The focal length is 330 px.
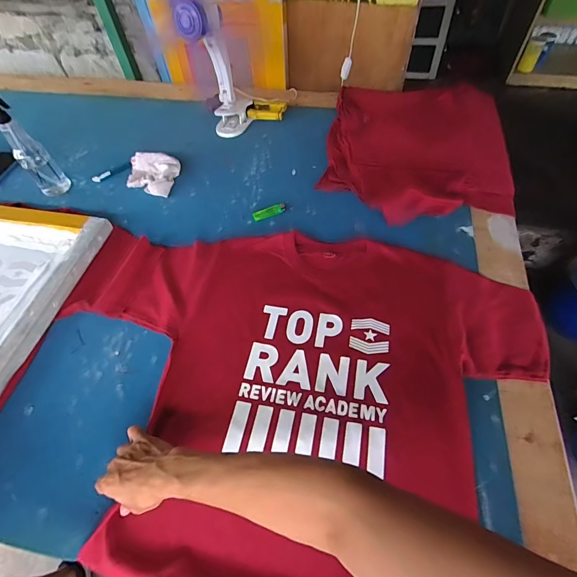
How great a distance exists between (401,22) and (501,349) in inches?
36.50

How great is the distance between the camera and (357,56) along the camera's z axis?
40.66 inches

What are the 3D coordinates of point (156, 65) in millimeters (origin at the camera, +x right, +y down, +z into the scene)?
(-481, -813, 1239)

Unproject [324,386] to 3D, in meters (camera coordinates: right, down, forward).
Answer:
(0.059, 0.161, 0.549)

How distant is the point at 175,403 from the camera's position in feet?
1.783

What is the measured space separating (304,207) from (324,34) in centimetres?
61.3

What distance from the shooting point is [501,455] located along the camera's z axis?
0.476 m

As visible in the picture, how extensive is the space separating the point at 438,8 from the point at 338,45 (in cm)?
118.9

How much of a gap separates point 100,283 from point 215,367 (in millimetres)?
311

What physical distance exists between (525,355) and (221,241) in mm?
607

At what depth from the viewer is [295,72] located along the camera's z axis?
1097 mm

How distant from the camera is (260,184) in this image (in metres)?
0.833

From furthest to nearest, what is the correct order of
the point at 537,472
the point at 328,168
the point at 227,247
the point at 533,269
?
the point at 533,269, the point at 328,168, the point at 227,247, the point at 537,472

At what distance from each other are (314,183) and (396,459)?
613mm

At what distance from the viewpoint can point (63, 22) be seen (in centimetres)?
117.9

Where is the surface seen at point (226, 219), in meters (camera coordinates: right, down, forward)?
(-0.143, -0.158, 0.774)

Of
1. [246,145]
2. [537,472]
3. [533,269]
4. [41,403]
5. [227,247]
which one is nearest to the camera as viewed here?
[537,472]

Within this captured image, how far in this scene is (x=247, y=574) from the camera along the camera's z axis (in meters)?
0.408

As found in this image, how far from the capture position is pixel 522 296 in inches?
23.38

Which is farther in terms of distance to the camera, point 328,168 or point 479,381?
point 328,168

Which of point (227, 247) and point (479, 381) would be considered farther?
point (227, 247)

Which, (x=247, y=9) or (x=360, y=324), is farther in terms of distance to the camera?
(x=247, y=9)

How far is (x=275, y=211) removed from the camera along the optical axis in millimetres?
769
